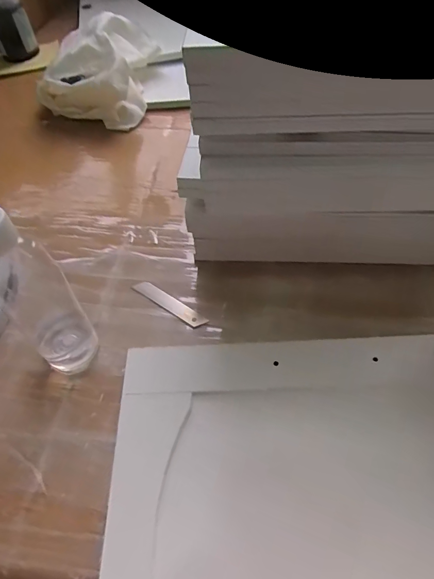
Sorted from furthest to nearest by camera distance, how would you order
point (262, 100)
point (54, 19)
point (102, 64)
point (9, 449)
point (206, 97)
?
point (54, 19), point (102, 64), point (9, 449), point (262, 100), point (206, 97)

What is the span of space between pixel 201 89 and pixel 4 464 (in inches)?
14.03

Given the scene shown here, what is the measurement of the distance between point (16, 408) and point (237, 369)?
0.225 meters

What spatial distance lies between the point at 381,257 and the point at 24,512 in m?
0.447

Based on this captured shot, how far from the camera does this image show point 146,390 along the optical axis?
383mm

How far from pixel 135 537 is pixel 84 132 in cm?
63.4

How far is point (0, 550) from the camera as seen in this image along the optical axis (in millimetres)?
328

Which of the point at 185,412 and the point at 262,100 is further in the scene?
the point at 185,412

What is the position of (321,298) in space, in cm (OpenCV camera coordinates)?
(11.7, 1.0, 45.2)

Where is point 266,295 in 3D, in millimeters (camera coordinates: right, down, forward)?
(55, 7, 452)

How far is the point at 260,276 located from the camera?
0.459 meters

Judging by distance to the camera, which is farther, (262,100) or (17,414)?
(17,414)

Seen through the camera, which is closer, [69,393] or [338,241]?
[69,393]

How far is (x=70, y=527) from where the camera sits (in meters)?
0.333

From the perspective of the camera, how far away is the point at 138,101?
66.5 centimetres

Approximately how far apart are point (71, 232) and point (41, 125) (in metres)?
0.270

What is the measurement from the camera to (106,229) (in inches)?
21.29

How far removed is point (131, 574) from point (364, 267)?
0.385 m

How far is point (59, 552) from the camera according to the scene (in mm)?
321

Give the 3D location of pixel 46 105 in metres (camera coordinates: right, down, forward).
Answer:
(-0.292, -0.315, 0.690)

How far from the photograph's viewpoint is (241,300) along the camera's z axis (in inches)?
17.77

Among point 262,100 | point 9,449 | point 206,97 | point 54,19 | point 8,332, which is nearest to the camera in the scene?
point 206,97

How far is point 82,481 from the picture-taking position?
0.354 meters
